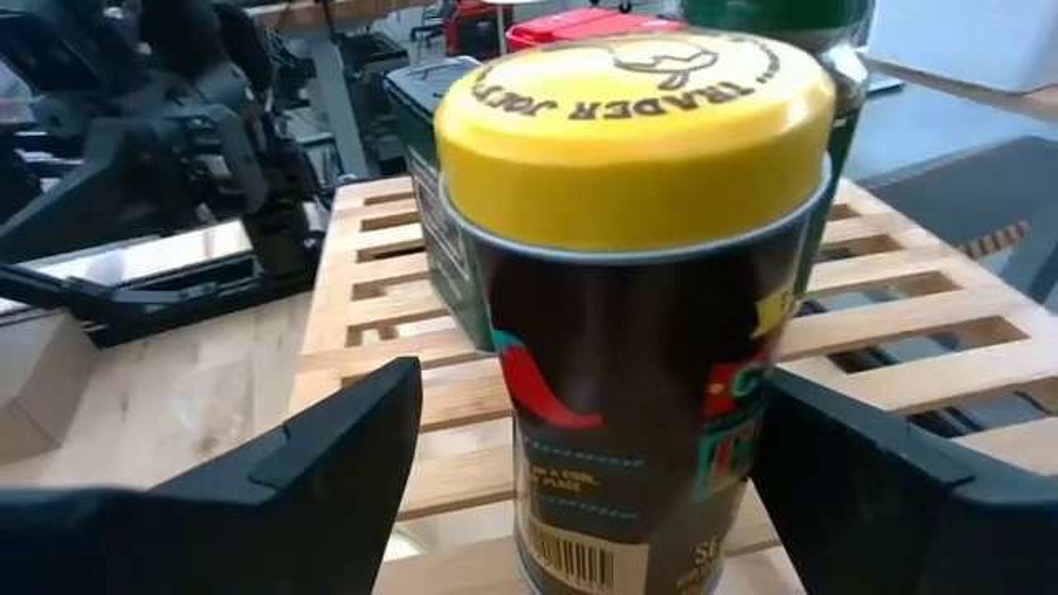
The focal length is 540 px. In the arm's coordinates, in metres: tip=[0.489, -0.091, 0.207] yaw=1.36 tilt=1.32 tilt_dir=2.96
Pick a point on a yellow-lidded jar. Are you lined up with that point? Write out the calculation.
Yellow-lidded jar: pixel (637, 314)
Spot straight below the gripper: (583, 509)
Offset right in the picture ≈ 0.006 m
Offset up in the picture ≈ -0.028 m, ignoring height (the point only appears above the landing spot because of the viewpoint)
Picture right, in the arm's axes = (cos(yaw), sin(yaw)) = (cos(1.36), sin(1.36)) = (0.209, 0.978)
Picture up, in the arm's axes = (-sin(yaw), cos(yaw)) = (-0.978, 0.209)
Move = offset right × picture right + offset up × picture up = 0.006 × (0.209, 0.978) + (-0.028) × (-0.978, 0.209) = (0.029, 0.000) m
New position = tip + move = (0.489, -0.091) + (0.029, 0.000) = (0.518, -0.091) m
Distance to move = √(0.029² + 0.000²) = 0.029 m
Lined up (within 0.02 m)? 0.029 ≥ 0.02, so no
